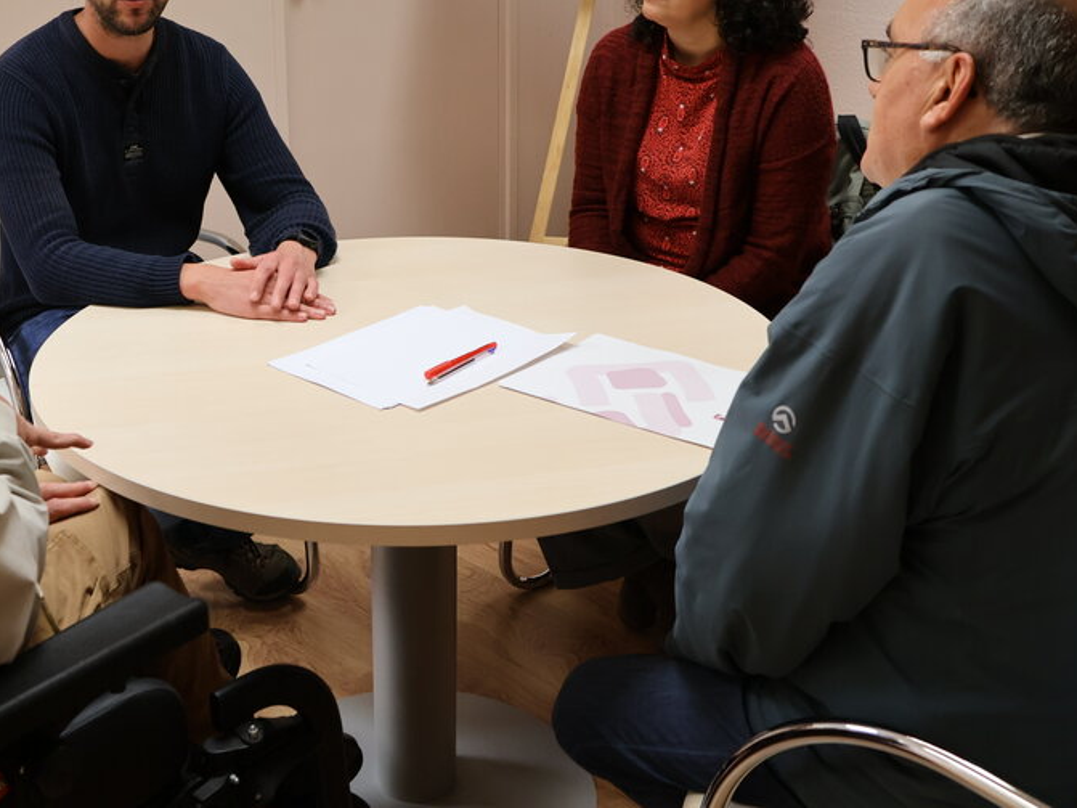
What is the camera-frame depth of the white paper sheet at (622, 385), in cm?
167.9
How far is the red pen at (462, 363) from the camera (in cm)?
175.1
